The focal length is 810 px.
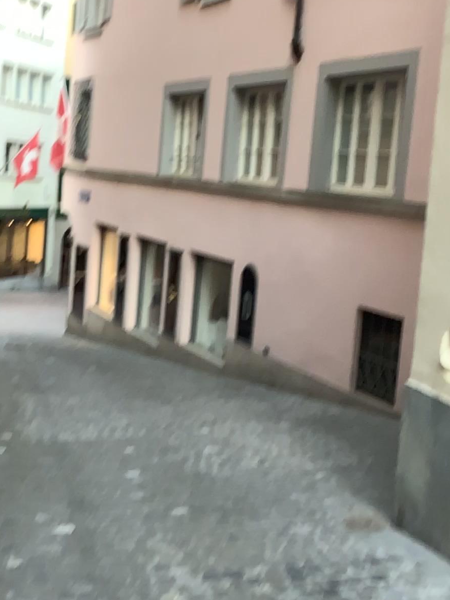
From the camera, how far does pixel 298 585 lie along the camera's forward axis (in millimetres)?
4064

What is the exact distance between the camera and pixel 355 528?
4.84 metres

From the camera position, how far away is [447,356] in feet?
14.9

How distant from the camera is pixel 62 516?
4.89 m

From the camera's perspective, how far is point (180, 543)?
4.54 metres

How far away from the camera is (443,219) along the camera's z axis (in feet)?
15.2

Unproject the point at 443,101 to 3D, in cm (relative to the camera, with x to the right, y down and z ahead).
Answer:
(124, -113, 455)

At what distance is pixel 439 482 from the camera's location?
181 inches

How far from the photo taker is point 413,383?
4.87m

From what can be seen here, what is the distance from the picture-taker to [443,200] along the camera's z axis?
463cm
